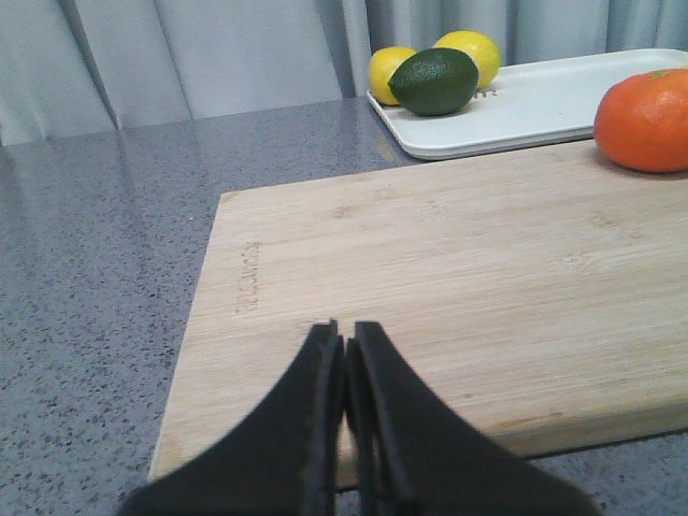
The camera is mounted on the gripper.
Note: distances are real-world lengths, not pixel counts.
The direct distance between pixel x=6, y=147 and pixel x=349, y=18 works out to 0.443 metres.
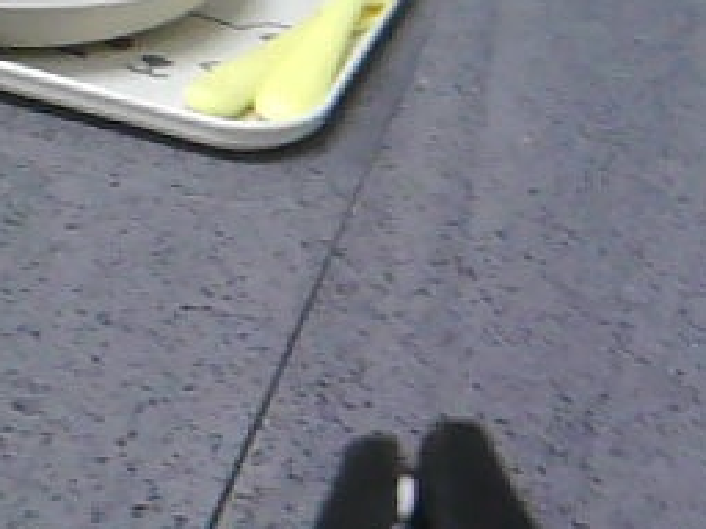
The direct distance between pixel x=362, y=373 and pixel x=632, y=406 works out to 0.076 metres.
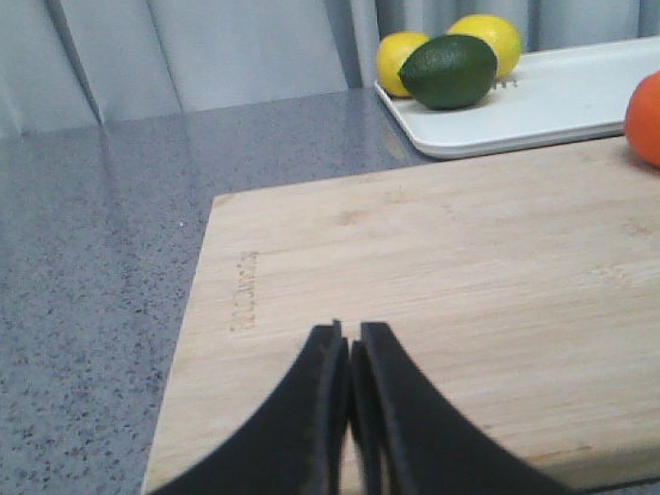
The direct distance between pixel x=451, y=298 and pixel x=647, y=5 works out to 0.645 metres.
